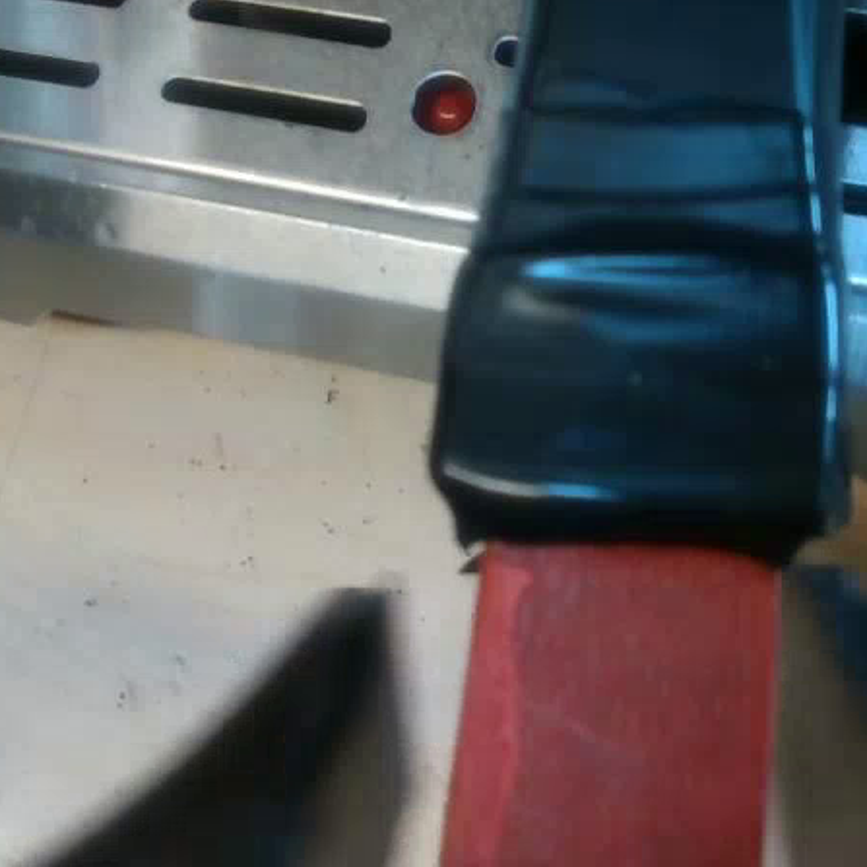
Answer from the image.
Prompt: Scanning sideways across the image, starting from which edge, left or right, would the handle turn up later?
Response: Left

Prompt: A person stands in front of the camera, facing it. Which of their hands, left or right, is nearer to the handle?
Response: Left

